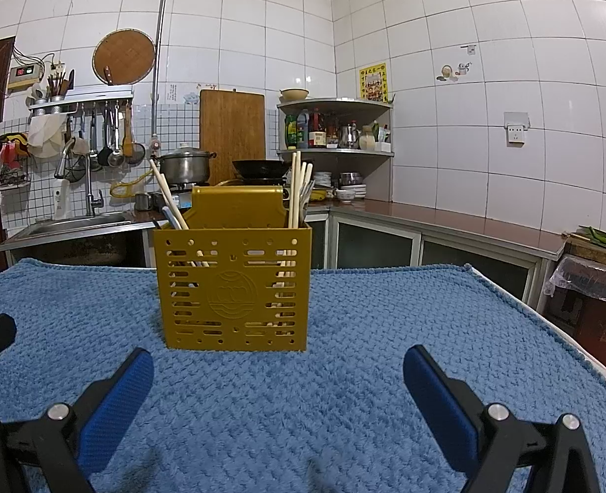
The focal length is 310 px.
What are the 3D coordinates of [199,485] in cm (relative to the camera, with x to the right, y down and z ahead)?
(-6.2, 15.2, 14.2)

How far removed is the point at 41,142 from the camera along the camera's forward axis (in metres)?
0.981

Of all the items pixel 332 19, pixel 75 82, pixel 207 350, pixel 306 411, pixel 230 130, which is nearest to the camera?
pixel 306 411

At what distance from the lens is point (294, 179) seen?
34.8 centimetres

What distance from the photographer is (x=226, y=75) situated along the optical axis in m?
1.650

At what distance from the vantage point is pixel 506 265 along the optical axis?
88.2 cm

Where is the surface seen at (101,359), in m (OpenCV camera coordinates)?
(-0.209, 0.118, 0.252)

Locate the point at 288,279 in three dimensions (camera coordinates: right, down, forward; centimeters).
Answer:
(-1.3, 3.2, 29.2)

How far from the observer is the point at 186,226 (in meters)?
0.329

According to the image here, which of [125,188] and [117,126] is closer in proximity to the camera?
[117,126]

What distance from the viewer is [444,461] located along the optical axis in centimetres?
16.1

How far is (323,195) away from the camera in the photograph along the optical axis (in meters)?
1.773

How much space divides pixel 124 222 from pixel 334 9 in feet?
7.630

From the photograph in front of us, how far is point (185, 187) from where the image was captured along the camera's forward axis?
51.37 inches

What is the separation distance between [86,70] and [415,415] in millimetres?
1915

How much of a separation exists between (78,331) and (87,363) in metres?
0.083

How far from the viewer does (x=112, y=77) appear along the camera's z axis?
1.229 metres

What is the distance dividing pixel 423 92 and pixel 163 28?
5.252 ft

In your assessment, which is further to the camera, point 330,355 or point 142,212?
point 142,212

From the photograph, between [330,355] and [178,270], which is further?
[330,355]

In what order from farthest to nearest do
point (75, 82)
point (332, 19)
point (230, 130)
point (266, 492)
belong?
point (332, 19) → point (230, 130) → point (75, 82) → point (266, 492)

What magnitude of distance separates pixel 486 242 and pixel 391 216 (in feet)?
1.482

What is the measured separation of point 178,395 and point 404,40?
2.152 m
